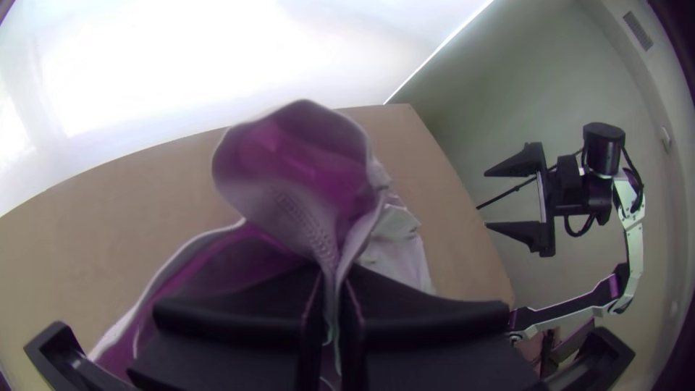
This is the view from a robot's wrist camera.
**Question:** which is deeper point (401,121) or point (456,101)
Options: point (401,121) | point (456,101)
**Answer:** point (456,101)

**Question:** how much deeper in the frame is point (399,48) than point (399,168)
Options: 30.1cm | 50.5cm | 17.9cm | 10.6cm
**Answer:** 17.9cm

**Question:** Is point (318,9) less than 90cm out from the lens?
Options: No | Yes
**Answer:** Yes

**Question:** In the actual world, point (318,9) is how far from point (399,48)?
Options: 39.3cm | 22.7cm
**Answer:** 39.3cm

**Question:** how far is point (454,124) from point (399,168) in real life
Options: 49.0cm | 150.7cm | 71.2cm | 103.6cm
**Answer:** 150.7cm

